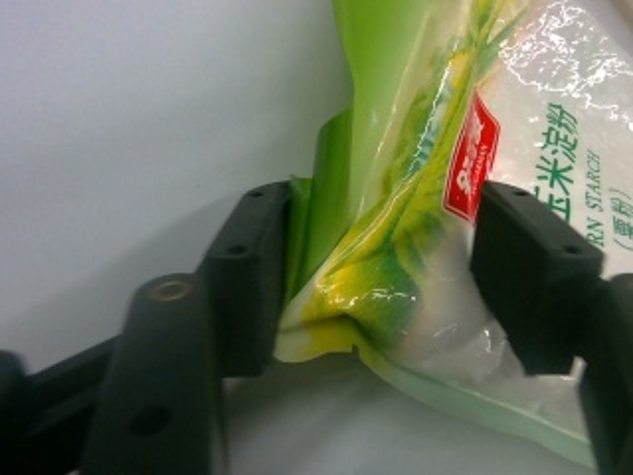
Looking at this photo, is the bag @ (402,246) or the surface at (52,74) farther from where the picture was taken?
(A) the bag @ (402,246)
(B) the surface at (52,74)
B

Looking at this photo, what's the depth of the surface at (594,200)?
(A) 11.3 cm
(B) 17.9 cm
A

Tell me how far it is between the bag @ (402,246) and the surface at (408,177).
1.5 cm

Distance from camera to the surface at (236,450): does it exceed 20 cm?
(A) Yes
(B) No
B

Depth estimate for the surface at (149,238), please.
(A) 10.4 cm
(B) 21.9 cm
A

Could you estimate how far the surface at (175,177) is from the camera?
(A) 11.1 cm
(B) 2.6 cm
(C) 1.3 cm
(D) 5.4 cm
A

